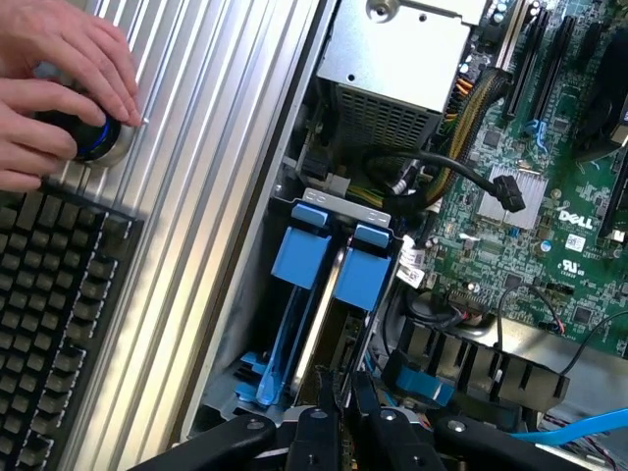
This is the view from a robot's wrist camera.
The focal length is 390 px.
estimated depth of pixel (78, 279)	13.3 inches
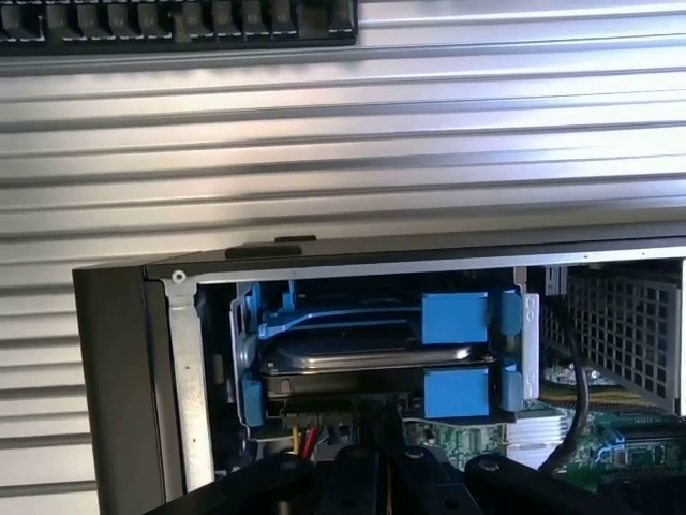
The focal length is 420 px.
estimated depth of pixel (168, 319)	6.0 inches
